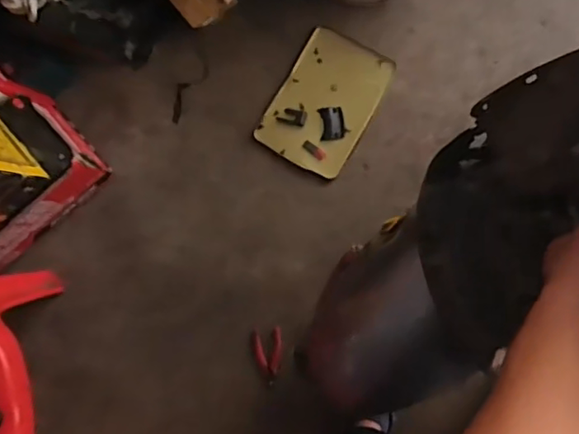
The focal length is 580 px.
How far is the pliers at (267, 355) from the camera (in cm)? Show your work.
Opposite edges: (258, 331), (268, 383)
Real size parallel to the image plane ≈ 11.3 cm
Apparent size = √((268 − 258)² + (383 − 331)²) = 53 px
Distance = focal length × real size ÷ apparent size = 580 × 11.3 ÷ 53 = 123.7 cm
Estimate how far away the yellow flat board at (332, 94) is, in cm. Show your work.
Opposite edges: (358, 43), (289, 162)
Real size parallel to the image plane ≈ 30.1 cm
Apparent size = √((358 − 289)² + (162 − 43)²) = 138 px
Distance = focal length × real size ÷ apparent size = 580 × 30.1 ÷ 138 = 126.5 cm
